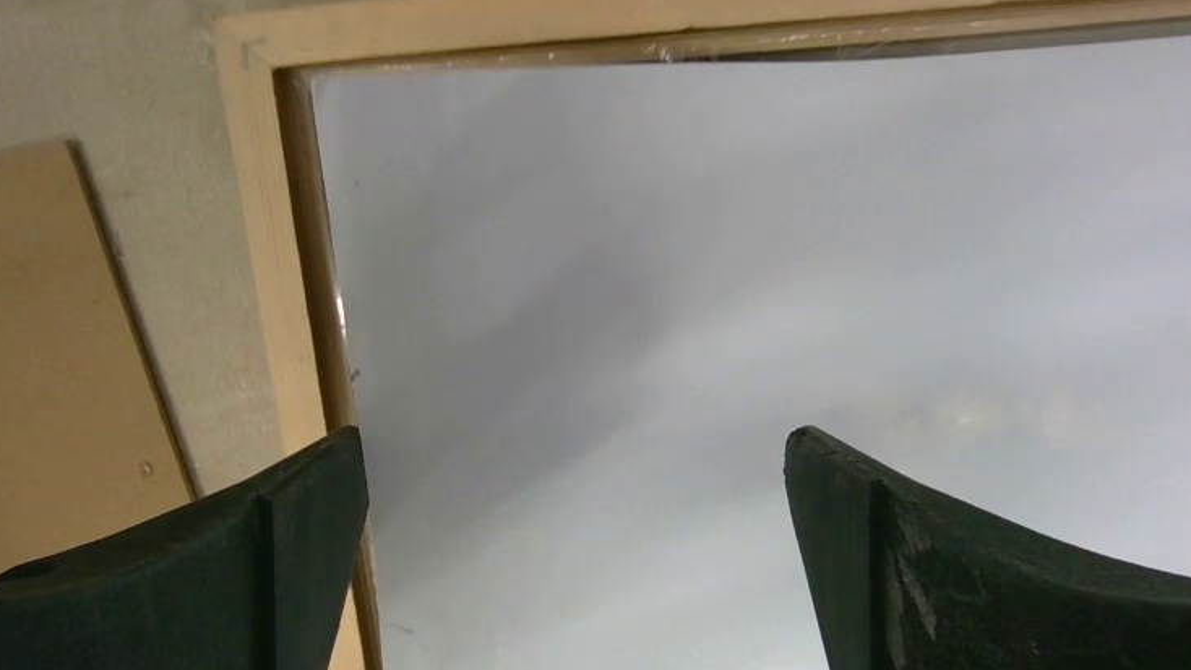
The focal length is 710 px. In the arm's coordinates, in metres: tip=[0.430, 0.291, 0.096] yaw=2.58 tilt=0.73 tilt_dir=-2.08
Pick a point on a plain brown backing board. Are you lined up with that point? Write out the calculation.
Plain brown backing board: pixel (30, 443)
Spot straight below the gripper: (593, 375)
Gap right in the image ≈ -0.192 m
Gap up in the image ≈ -0.024 m
Image right, in the arm's axes = (cos(yaw), sin(yaw)) = (cos(2.58), sin(2.58)) = (-0.846, 0.533)
Image up, in the arm's axes = (-sin(yaw), cos(yaw)) = (-0.533, -0.846)
Move = gap right × image right + gap up × image up = -0.192 × (-0.846, 0.533) + (-0.024) × (-0.533, -0.846) = (0.175, -0.082) m
Goal = tip + move = (0.430, 0.291) + (0.175, -0.082) = (0.605, 0.209) m
Distance to move = √(0.175² + (-0.082)²) = 0.193 m
Lined up (within 0.02 m)? 0.193 ≥ 0.02, so no
